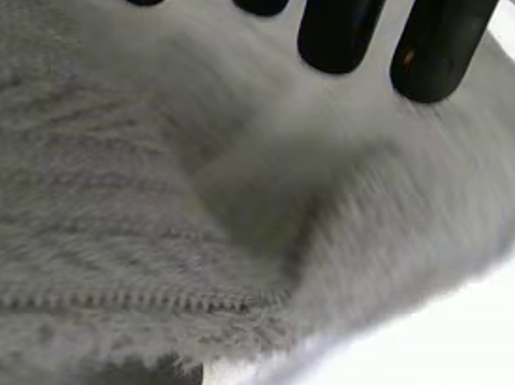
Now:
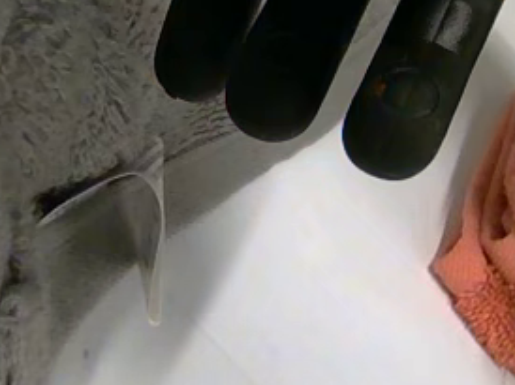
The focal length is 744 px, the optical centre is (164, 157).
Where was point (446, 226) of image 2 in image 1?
out of view
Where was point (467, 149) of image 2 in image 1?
out of view
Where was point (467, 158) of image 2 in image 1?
out of view
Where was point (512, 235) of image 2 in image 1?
out of view
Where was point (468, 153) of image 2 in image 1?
out of view
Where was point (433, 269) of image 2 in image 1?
out of view
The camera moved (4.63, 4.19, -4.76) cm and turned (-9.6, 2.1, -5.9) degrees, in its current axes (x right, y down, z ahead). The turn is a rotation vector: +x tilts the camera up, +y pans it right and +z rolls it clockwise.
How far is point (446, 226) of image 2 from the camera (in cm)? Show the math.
Match in image 1: out of view, so can't triangulate
Depth by eye ≈ 29.5 cm
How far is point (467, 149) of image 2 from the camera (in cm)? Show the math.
Match in image 1: out of view, so can't triangulate
Depth by eye ≈ 34.6 cm
